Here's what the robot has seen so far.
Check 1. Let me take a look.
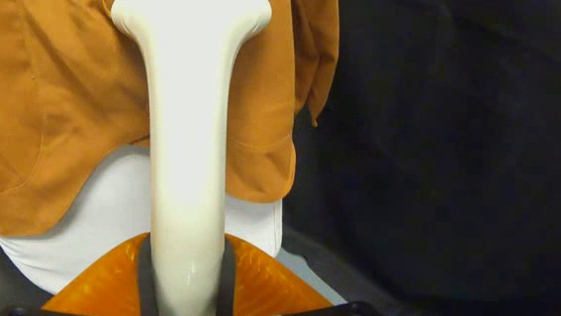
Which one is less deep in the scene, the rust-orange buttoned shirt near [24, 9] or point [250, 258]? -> Point [250, 258]
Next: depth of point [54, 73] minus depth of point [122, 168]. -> Roughly -6.8 centimeters
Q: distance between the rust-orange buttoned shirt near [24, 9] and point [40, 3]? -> Roughly 1.5 centimeters
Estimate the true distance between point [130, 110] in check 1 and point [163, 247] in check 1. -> Roughly 16.9 centimeters
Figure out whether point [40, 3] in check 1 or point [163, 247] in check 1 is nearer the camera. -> Point [163, 247] in check 1
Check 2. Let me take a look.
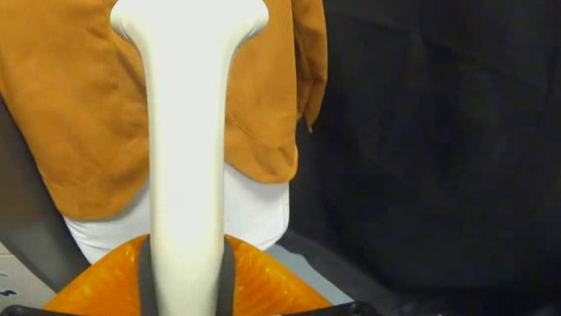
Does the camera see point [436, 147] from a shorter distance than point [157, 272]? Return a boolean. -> False
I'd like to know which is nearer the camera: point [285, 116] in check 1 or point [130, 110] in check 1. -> Point [130, 110] in check 1
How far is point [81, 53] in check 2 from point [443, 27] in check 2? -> Roughly 63.8 centimeters
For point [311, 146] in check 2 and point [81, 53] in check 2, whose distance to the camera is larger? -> Point [311, 146] in check 2
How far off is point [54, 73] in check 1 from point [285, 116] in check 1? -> Roughly 20.7 centimeters
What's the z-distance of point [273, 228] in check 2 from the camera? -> Roughly 54.1 centimeters
